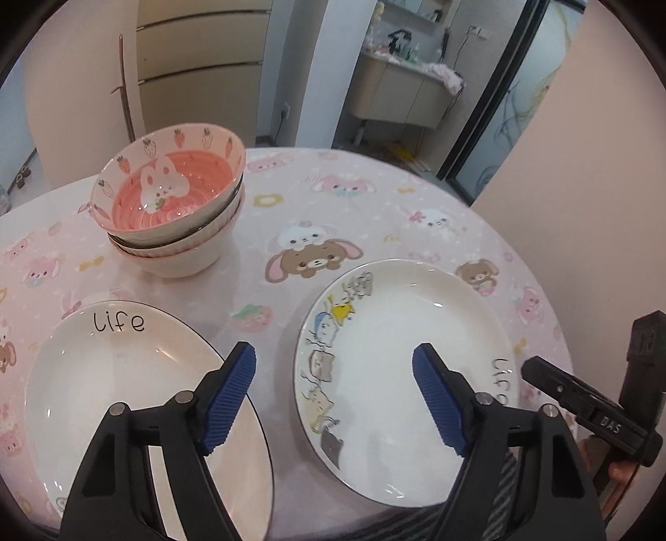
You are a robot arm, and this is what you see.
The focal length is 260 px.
The camera depth at pixel (322,402) is 168 millimeters.
Depth-wise, of pixel (123,232) and pixel (381,428), the nearer is pixel (123,232).
From the lens, pixel (229,473) is about 118 millimeters away.
From pixel (322,402) to pixel (438,195) it is 357 millimeters.
In camera coordinates, pixel (288,73) has a depth of 1088 millimeters.
